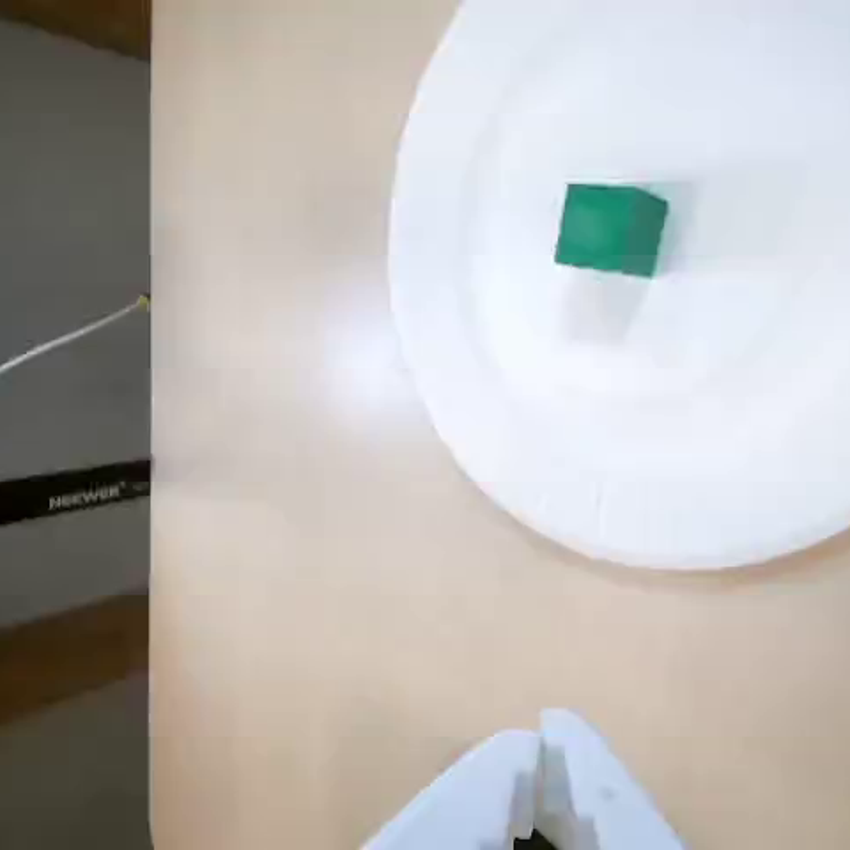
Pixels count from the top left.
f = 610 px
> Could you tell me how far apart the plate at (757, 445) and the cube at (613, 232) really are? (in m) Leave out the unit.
0.069
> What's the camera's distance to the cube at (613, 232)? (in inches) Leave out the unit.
6.7
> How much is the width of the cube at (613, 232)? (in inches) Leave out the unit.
1.1
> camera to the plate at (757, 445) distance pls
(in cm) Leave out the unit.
16.5
